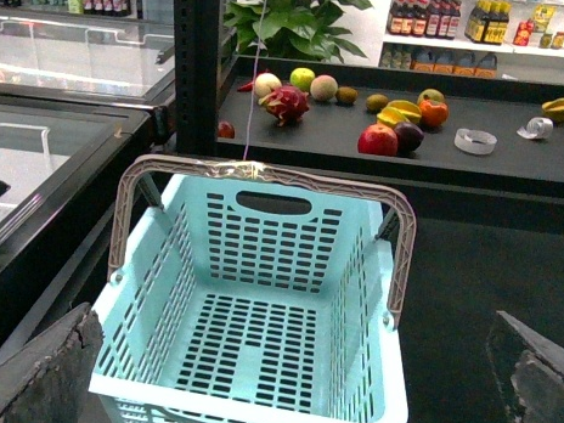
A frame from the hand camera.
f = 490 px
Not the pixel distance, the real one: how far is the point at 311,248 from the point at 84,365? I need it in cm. 65 cm
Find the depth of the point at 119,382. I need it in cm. 38 cm
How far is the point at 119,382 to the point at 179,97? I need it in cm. 68 cm
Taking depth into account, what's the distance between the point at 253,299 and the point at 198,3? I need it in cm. 53 cm
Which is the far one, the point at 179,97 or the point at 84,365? the point at 179,97
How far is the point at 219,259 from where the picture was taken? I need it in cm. 75 cm
